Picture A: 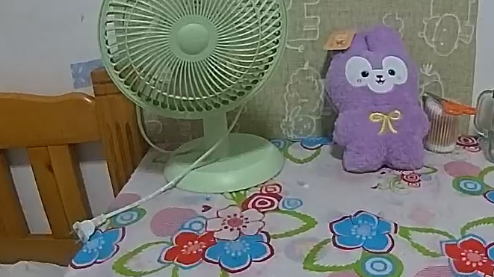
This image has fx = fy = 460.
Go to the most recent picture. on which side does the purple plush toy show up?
right
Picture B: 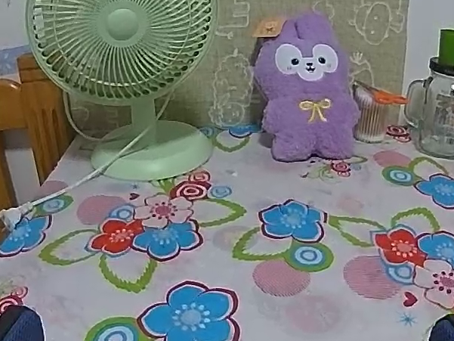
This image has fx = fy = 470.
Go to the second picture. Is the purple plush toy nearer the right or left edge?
right
